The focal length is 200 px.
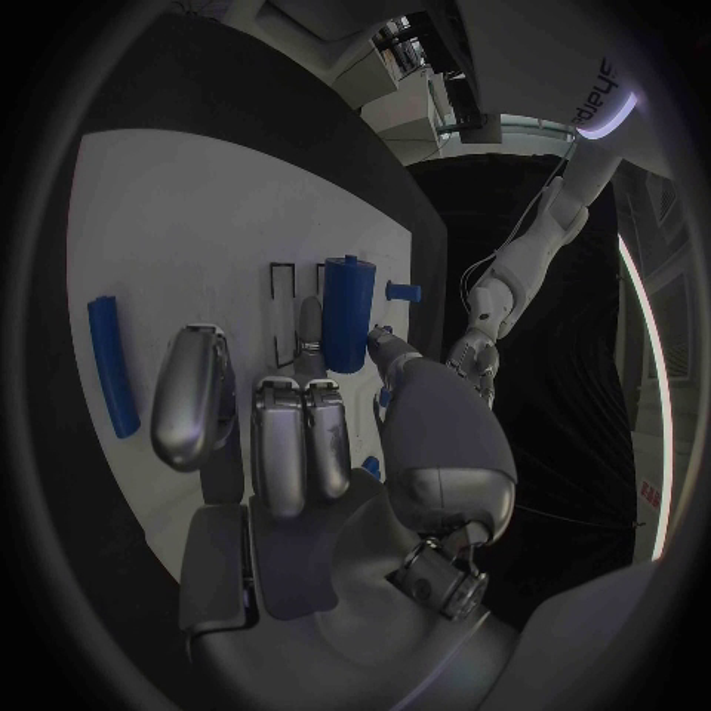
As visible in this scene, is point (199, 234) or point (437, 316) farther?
point (437, 316)

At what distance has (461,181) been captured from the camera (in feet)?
3.201

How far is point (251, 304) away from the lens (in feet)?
0.382

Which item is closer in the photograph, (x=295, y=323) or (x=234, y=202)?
(x=234, y=202)

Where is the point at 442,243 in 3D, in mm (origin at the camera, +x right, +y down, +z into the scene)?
(264, -255, 506)

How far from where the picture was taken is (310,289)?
142 millimetres

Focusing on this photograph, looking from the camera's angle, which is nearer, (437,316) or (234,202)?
(234,202)

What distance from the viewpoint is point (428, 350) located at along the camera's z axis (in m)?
0.485

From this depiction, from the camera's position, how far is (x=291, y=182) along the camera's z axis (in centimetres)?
12.4

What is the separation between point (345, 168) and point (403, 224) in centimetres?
14.5

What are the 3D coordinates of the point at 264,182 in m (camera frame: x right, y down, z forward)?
(-0.057, -0.092, 0.108)

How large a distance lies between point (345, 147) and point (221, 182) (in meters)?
0.136

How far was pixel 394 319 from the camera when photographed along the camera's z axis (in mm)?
282

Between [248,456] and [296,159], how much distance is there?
0.181 meters

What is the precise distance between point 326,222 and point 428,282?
0.334m

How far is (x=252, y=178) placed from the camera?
0.329 ft

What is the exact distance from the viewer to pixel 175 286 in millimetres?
78
